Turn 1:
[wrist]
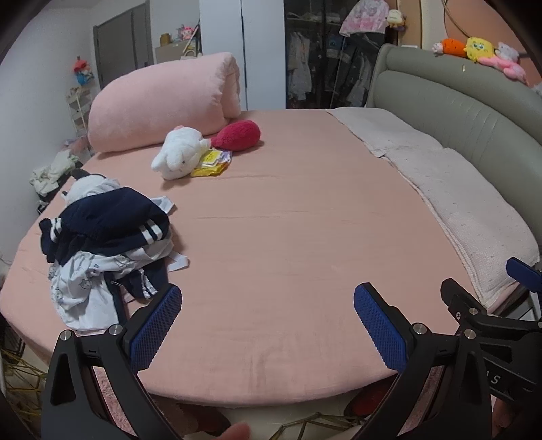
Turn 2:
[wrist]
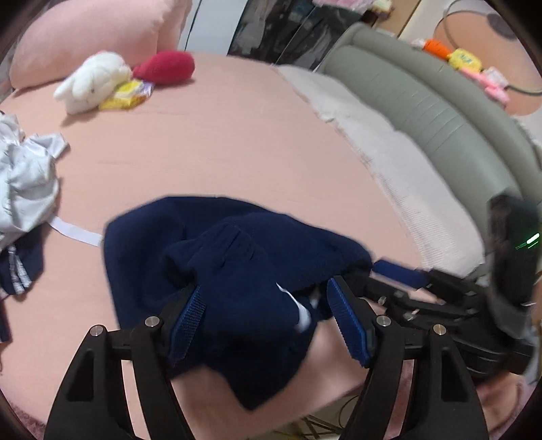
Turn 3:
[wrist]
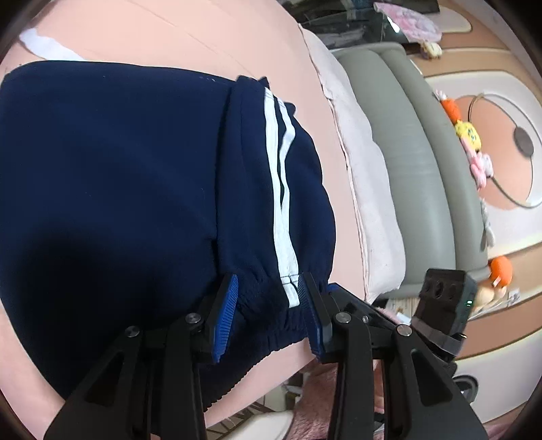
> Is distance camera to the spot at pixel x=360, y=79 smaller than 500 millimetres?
no
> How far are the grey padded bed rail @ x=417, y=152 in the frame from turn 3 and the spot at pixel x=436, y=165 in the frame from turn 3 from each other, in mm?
129 millimetres
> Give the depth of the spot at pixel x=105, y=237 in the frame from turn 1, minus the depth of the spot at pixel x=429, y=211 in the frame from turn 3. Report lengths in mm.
-519 millimetres
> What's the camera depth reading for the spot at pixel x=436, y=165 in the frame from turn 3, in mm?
796 millimetres
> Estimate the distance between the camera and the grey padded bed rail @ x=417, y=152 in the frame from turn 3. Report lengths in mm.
850 millimetres
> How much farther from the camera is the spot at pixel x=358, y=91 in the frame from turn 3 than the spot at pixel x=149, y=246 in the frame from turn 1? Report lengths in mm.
685 millimetres
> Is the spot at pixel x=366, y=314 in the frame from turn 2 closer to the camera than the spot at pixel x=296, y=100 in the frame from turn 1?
yes
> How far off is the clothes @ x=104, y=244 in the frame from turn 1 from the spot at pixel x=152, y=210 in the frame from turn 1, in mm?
112 millimetres
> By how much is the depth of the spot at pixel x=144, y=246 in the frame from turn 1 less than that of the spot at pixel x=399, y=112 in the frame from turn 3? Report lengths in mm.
569 millimetres
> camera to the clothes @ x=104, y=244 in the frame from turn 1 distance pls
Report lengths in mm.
286 millimetres
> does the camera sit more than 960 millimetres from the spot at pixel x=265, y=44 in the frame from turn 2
yes
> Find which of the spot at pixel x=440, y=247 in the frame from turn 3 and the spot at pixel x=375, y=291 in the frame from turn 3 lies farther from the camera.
the spot at pixel x=440, y=247 in the frame from turn 3
